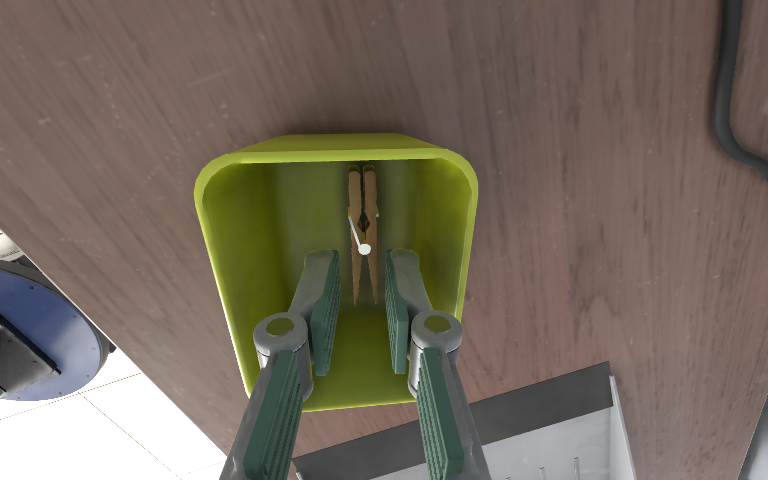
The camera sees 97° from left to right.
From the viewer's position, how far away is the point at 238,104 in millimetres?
142

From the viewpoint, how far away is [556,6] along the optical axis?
0.453ft

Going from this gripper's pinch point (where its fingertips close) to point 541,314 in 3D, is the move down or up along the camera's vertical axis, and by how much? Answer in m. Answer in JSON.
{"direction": "down", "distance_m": 0.025}

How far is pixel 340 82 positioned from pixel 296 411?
12.2 centimetres

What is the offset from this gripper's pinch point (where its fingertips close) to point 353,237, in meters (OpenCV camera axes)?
(-0.006, -0.022, 0.026)

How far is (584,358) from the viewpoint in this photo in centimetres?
24.0

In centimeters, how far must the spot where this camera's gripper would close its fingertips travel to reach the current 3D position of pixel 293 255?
5.6

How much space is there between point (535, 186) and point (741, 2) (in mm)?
103

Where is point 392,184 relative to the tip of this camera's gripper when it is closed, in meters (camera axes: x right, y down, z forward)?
(0.013, -0.048, 0.028)

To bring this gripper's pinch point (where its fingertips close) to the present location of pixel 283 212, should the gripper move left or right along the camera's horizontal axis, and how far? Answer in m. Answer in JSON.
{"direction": "left", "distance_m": 0.039}

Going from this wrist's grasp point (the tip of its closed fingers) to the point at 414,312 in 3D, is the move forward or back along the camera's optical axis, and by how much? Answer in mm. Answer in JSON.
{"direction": "back", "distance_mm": 25}

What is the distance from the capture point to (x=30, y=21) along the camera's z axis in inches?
4.83

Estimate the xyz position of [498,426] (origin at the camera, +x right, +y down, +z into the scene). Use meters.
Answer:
(0.086, 0.140, 0.257)

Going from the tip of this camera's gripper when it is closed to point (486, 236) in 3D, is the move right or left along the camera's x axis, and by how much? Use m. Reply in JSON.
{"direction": "right", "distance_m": 0.064}

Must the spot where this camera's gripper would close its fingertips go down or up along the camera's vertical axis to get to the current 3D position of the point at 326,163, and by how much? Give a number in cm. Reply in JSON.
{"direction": "up", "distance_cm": 5.6}

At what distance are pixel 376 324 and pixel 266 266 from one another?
6.6 cm

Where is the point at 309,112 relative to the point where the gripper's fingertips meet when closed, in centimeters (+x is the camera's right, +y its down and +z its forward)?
(-2.3, -7.6, 1.2)

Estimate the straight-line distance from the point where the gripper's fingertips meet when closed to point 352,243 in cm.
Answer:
3.5

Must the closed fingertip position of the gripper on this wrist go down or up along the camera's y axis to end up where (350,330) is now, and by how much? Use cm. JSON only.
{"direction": "down", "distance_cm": 2.6}

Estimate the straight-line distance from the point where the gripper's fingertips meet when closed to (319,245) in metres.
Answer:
0.049
